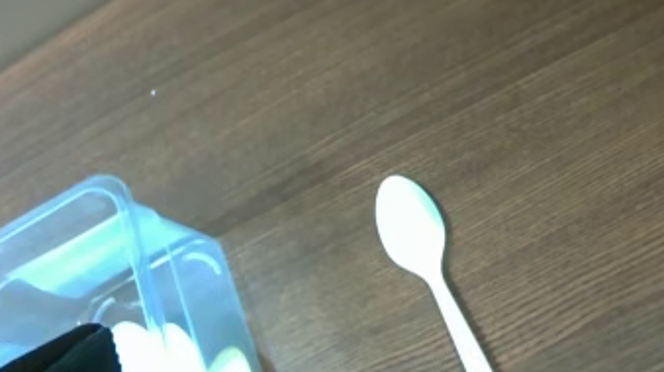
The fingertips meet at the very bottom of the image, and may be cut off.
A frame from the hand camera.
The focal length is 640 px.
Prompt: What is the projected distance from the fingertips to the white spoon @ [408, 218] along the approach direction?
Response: About 24.4 cm

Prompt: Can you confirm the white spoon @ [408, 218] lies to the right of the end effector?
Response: Nope

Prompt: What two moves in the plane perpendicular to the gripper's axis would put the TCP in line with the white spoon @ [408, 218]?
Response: 1.3 cm to the left and 13.2 cm down

